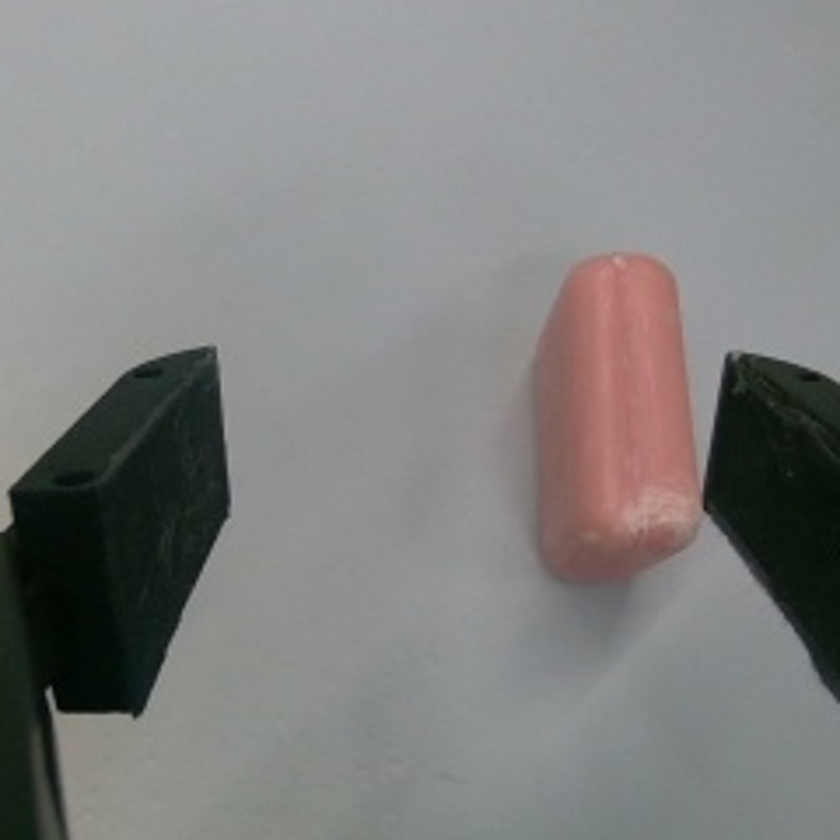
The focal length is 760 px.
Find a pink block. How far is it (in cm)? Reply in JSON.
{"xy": [617, 463], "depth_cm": 17.3}
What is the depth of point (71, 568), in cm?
7.4
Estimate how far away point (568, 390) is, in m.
0.191
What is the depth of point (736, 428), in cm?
10.1
